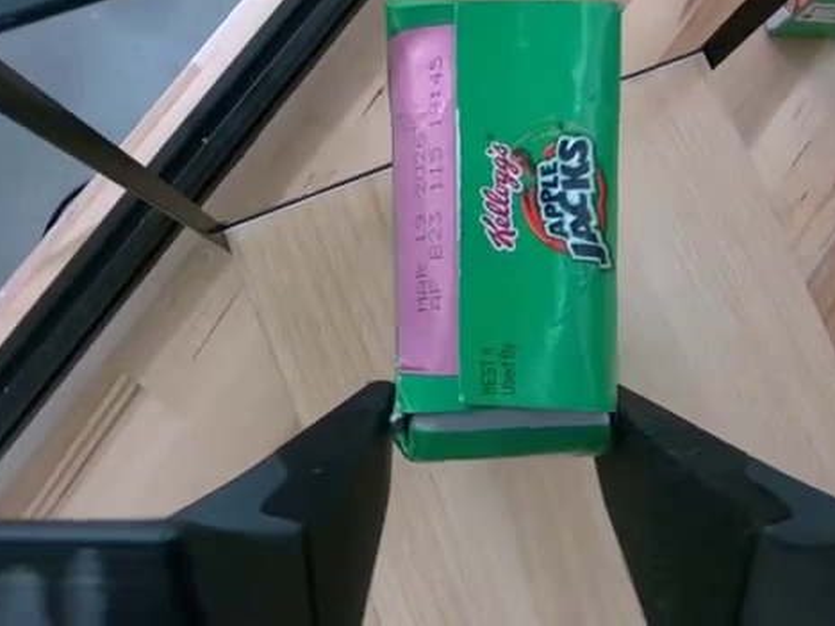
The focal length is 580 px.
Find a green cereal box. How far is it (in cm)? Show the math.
Pixel: (502, 63)
Edge pixels: (396, 229), (614, 229)
Span in pixels = 614 − 396 = 218 px
Actual span ≈ 3.2 cm
Depth = focal length × actual span ÷ span in pixels = 580 × 3.2 ÷ 218 = 8.5 cm
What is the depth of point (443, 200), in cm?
8.5
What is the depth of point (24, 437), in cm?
24.5
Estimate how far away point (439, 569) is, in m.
0.209
